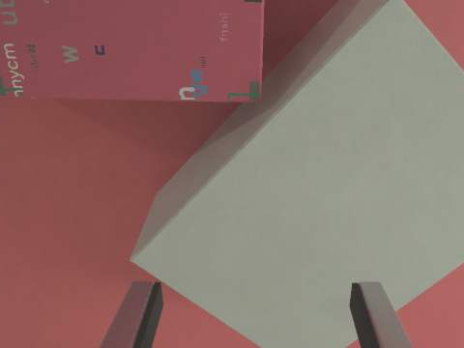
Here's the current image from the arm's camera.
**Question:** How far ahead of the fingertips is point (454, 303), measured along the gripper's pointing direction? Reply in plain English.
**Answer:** The approach-axis offset between the TCP and point (454, 303) is 4 in.

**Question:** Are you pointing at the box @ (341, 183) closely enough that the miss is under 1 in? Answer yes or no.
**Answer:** no

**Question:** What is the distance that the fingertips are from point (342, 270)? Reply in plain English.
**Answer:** The separation between the fingertips and point (342, 270) measures 2 in.

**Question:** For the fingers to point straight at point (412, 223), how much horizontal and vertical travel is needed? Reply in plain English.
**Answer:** Lining the jaws up with point (412, 223) requires a translation of 2 in right and 0 in up.

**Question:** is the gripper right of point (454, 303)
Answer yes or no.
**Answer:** no

